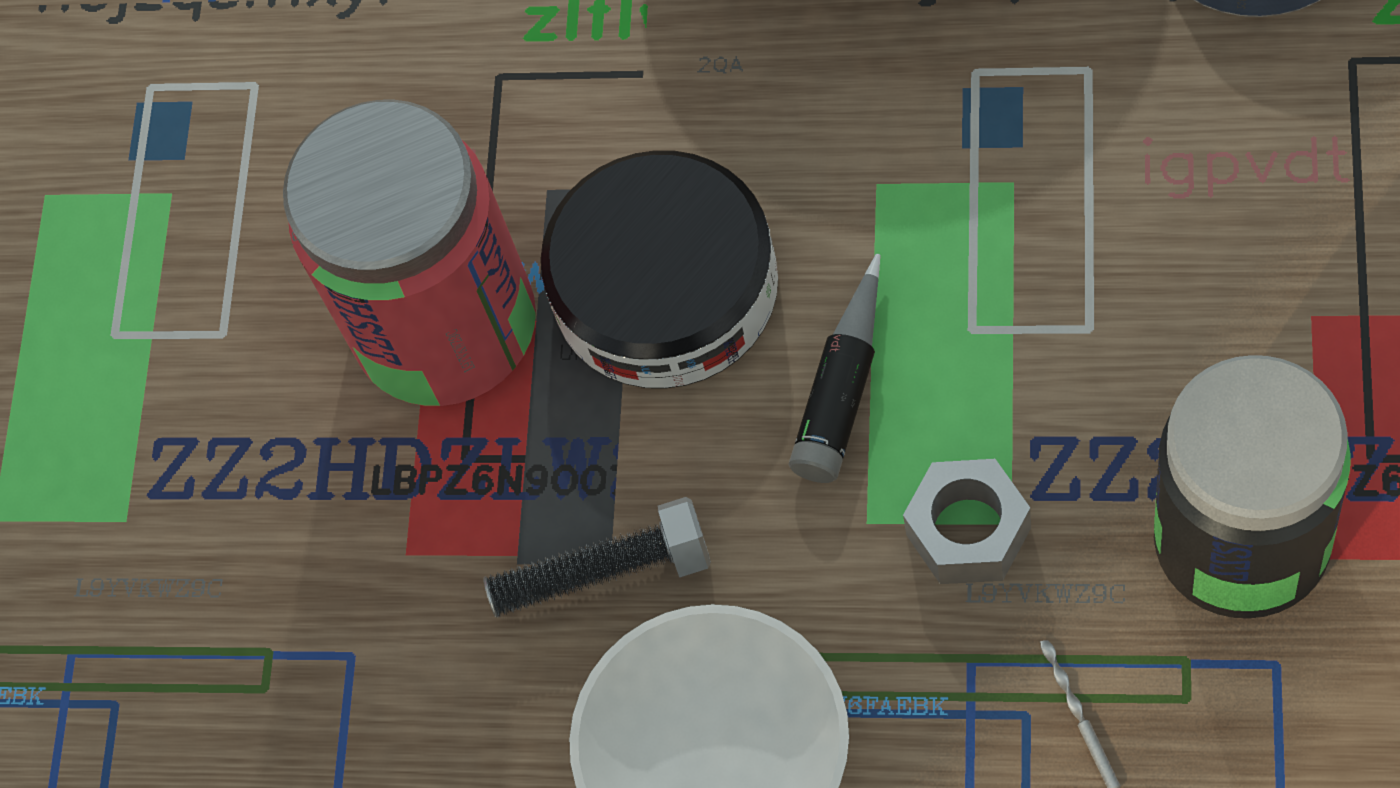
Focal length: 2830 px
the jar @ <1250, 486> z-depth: 0.899 meters
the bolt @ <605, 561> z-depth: 1.002 meters
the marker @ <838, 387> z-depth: 1.018 meters
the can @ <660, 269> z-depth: 1.027 meters
